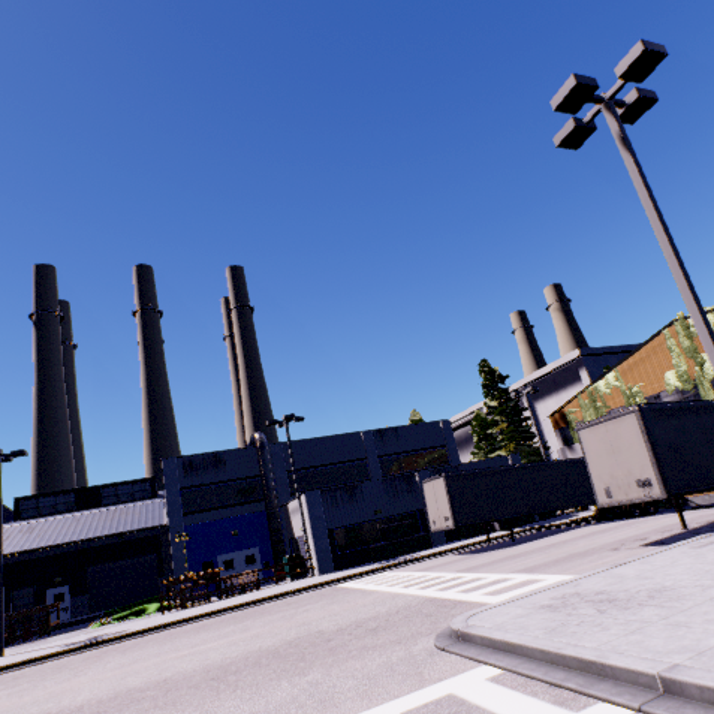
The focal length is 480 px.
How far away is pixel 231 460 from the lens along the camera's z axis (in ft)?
120

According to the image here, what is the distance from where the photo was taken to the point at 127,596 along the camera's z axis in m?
37.0

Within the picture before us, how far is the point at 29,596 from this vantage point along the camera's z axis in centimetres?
3489

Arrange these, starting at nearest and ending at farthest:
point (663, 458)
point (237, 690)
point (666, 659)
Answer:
point (666, 659) < point (237, 690) < point (663, 458)

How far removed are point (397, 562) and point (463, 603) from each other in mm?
13759

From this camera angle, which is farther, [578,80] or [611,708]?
[578,80]

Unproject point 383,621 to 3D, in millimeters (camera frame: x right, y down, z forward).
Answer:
(722, 7120, 12160)

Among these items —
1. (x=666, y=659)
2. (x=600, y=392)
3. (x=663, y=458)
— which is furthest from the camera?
(x=600, y=392)

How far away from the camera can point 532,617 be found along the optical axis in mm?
8452

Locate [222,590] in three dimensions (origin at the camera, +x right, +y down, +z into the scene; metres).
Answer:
(-7.63, 13.42, 26.21)

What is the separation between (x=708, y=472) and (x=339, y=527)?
2049 centimetres

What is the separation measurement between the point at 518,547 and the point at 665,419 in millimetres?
10592

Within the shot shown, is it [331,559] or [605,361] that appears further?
[605,361]

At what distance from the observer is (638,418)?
14416mm

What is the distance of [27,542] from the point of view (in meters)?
32.4

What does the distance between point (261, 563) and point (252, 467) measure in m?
7.16

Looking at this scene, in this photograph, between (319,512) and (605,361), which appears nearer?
(319,512)

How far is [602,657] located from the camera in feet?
18.9

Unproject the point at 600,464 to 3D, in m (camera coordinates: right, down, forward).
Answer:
(8.14, 3.70, 15.61)

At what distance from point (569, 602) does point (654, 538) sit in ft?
31.3

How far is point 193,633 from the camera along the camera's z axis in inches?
687

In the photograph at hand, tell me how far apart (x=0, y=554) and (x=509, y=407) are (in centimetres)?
3524

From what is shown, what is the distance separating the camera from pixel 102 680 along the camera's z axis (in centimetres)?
1265
